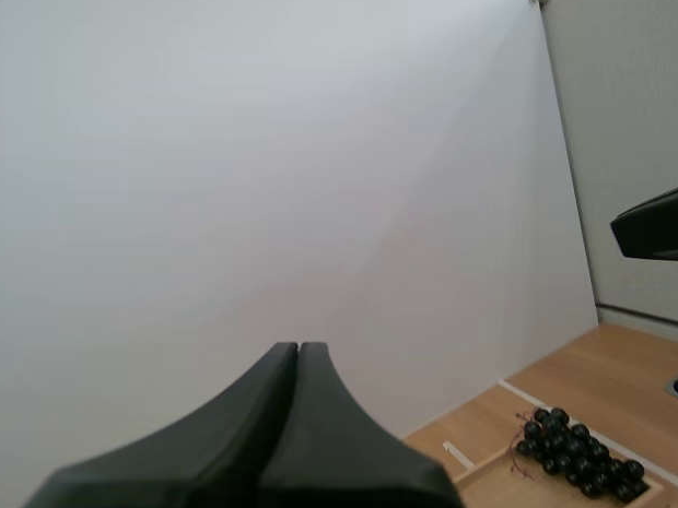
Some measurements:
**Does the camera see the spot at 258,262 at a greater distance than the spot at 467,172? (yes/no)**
No.

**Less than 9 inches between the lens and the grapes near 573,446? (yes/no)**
No.

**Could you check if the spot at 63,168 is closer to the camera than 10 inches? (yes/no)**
No.

